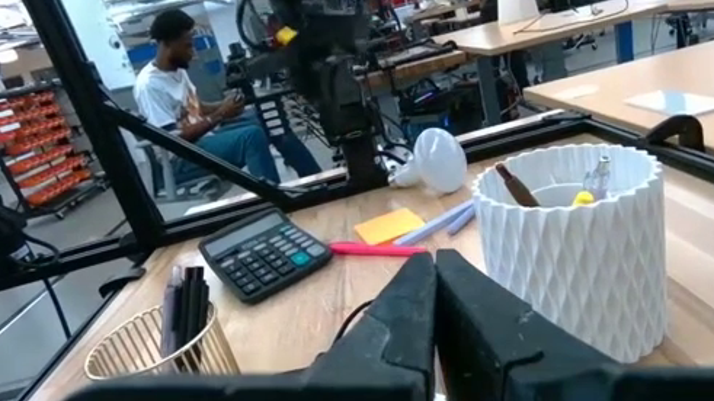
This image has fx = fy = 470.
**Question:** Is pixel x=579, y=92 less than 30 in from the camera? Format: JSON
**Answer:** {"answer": false}

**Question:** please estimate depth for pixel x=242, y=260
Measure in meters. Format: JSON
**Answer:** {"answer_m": 0.564}

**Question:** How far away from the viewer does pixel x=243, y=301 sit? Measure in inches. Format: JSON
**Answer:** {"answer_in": 19.9}

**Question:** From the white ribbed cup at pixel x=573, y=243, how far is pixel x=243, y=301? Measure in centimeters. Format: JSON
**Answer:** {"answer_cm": 35.3}

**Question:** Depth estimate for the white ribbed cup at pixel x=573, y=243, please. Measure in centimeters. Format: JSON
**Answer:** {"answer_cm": 26.1}

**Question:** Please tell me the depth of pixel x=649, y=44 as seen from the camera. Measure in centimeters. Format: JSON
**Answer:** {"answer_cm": 353.4}

